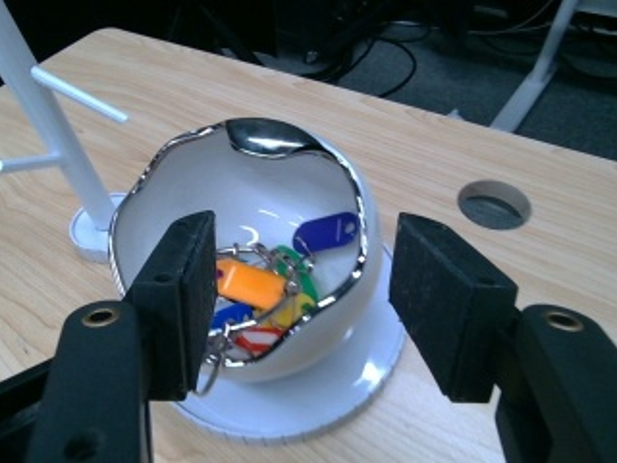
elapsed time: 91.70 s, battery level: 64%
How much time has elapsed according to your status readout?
91.70 s

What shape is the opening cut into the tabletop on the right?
The opening is round.

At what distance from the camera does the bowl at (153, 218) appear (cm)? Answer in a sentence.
The camera is 22.9 centimeters from the bowl at (153, 218).

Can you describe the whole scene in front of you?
A white bowl with a shiny silver wavy rim sits on a round white base on a light wood table, with colourful key tags inside it. My two black gripper fingers are on either side of the bowl. A white stand with pegs is at the left, and there are cables on the dark floor behind the table.

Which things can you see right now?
I can see a bowl, key tags with metal rings, a round white base, a white stand with pegs, a wooden table, cables and my black gripper fingers.

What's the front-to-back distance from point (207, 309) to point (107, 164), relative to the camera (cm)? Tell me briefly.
Estimated 28.1 centimeters.

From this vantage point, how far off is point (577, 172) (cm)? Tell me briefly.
33.3 centimeters or so.

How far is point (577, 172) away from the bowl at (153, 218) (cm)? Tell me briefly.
30.9 centimeters or so.

